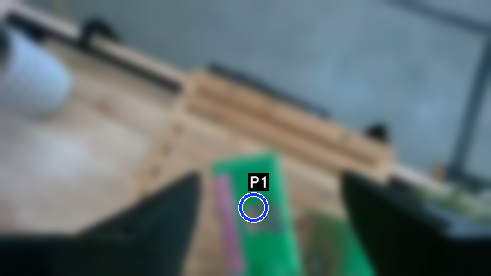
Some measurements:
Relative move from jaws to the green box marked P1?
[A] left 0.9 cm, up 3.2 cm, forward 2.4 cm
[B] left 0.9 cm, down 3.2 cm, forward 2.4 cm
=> [B]
